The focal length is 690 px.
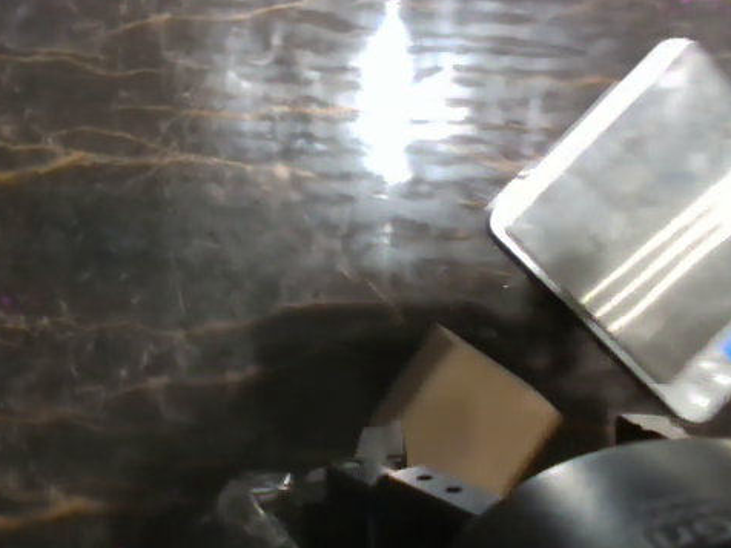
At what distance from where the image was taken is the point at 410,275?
0.292m

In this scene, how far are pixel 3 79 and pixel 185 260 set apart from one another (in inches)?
3.88

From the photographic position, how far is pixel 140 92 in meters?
0.281

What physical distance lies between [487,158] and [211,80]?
116 mm

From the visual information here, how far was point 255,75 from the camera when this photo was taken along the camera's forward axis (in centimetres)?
28.2

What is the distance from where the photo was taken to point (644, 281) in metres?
0.287

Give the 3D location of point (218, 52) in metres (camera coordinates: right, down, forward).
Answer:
(-0.058, -0.088, 0.280)

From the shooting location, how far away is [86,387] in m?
0.296

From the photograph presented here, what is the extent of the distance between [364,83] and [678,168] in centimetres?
13.3

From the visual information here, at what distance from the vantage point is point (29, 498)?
0.986ft

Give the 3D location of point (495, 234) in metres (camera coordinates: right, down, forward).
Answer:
(0.054, -0.017, 0.290)

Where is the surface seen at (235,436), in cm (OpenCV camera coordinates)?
(-5.5, 7.0, 29.9)

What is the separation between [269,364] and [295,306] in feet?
0.090

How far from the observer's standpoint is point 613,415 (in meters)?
0.302

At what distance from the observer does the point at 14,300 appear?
0.952 feet

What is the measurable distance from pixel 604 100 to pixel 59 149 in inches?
8.68

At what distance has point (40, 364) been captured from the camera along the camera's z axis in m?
0.294

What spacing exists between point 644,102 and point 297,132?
0.141 meters
